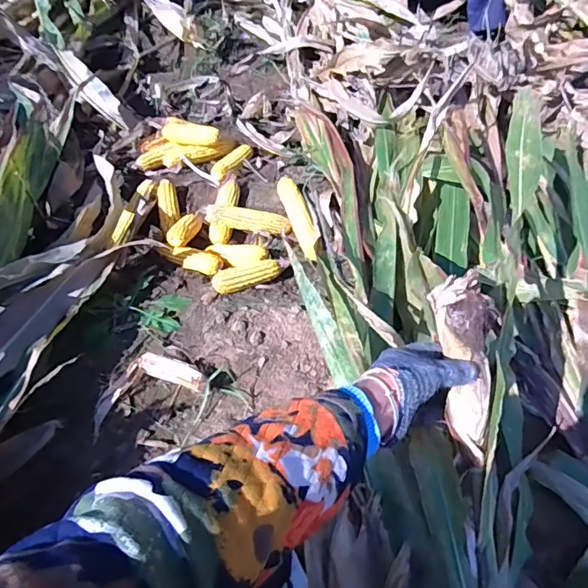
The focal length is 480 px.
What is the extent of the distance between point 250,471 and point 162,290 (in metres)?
0.808

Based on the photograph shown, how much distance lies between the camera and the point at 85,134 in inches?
58.31

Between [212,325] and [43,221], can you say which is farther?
[43,221]

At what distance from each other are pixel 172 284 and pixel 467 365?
0.739 m

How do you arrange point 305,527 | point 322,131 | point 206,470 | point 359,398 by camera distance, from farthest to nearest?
1. point 322,131
2. point 359,398
3. point 305,527
4. point 206,470

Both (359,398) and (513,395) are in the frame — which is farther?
(513,395)

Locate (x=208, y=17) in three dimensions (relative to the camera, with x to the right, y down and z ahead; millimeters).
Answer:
(-328, -1055, 1845)

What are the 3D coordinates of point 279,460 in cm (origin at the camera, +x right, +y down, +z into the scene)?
(-1.0, 11.2, 32.5)

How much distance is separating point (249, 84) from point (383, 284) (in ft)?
3.591

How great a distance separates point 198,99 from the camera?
1625mm

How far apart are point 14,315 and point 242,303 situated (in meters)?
0.438

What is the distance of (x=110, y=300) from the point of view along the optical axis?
1.009 metres

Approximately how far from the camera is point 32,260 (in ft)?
3.021

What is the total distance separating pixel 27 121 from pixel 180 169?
402 mm

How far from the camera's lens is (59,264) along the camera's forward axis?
0.939 m

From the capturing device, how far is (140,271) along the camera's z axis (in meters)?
1.099

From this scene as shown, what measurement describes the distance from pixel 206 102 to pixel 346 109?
1.760 ft

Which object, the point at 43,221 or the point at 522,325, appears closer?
the point at 522,325

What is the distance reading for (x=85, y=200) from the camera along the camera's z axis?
1250 millimetres

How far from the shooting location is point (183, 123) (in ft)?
4.550

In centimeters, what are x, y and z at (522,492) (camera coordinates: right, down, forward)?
(34.5, 29.9, 73.1)

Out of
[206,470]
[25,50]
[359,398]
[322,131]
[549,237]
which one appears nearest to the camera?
[206,470]

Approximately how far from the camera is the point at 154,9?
1.908 meters
